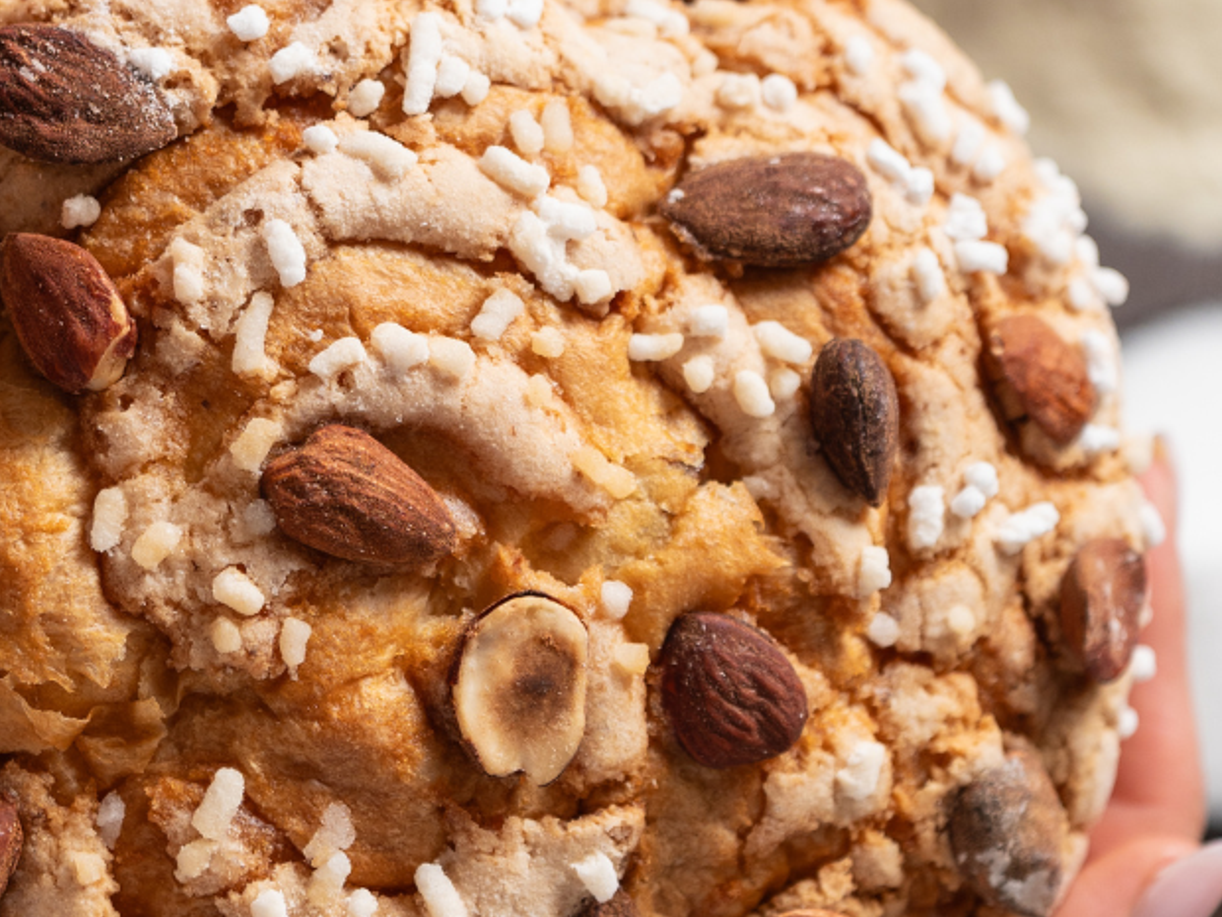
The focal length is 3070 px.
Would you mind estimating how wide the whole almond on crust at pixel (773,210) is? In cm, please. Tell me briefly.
Around 1.3 centimetres, I'd say.
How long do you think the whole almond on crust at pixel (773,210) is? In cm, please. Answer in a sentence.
I'd guess 2.5 centimetres.
